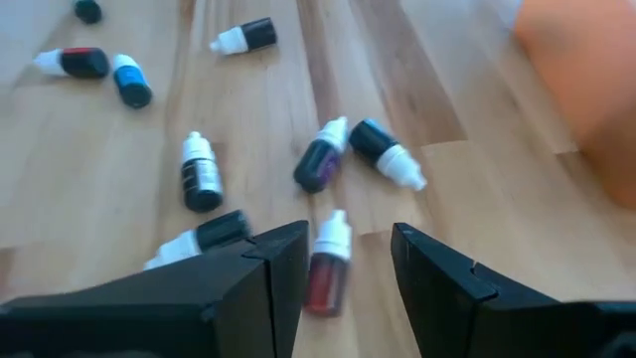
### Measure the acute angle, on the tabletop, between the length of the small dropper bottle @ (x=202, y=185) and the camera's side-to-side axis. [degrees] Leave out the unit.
75

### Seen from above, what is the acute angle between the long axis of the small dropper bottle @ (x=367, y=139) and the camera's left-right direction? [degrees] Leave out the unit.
52

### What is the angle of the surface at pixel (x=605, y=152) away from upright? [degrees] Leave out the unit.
4

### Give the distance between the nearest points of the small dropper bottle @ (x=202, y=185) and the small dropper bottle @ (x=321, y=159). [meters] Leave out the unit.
0.04

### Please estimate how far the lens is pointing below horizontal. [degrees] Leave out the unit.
57

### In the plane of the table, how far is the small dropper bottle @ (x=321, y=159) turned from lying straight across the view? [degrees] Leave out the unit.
61

